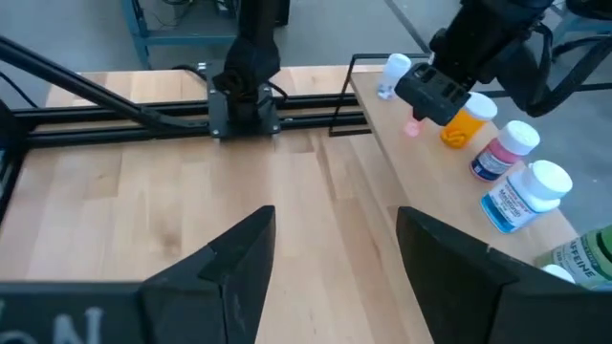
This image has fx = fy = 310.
Q1. In this photo, which way should my eyes move to go from the small white bottle located at 398,65 to the white cap located at 517,138, left or right?
A1. right

Q2. Turning the picture a quarter turn counterclockwise, is the small white bottle located at 398,65 then above or below the white cap located at 517,138?
A2. below

Q3. Measuring in pixels up from the bottom edge of the photo, is the white cap located at 517,138 at a greater height than the green-capped bottle located at 583,256?
A3. yes

Q4. Would a depth camera at this viewpoint give the green-capped bottle located at 583,256 a greater depth reading than the small white bottle located at 398,65?
A4. no

